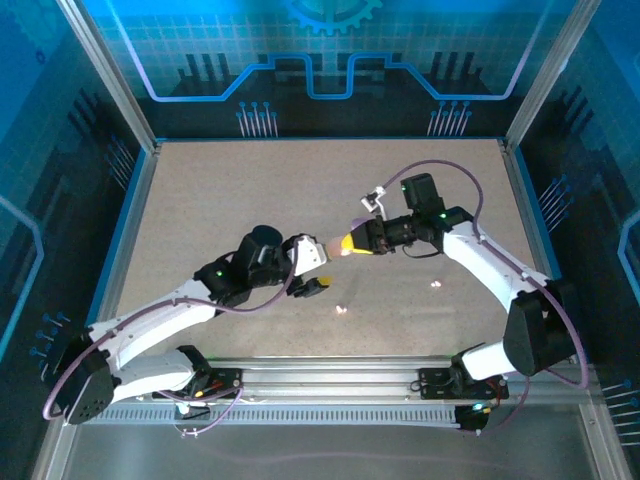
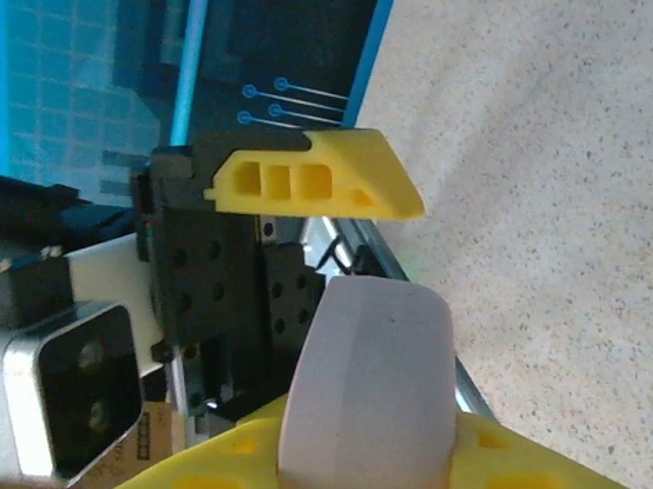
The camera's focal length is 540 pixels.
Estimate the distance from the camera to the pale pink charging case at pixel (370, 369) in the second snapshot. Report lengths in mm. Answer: Its depth is about 81 mm.
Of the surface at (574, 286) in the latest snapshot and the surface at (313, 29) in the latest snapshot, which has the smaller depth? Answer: The surface at (574, 286) in the latest snapshot, it seems.
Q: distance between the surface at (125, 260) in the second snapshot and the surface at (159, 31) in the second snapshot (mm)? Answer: Best guess: 549 mm.
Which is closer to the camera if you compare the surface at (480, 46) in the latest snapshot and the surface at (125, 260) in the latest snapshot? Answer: Going with the surface at (125, 260) in the latest snapshot.
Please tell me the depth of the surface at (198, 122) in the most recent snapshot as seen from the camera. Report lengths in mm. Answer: Approximately 728 mm.
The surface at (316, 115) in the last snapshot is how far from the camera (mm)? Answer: Estimated at 760 mm.
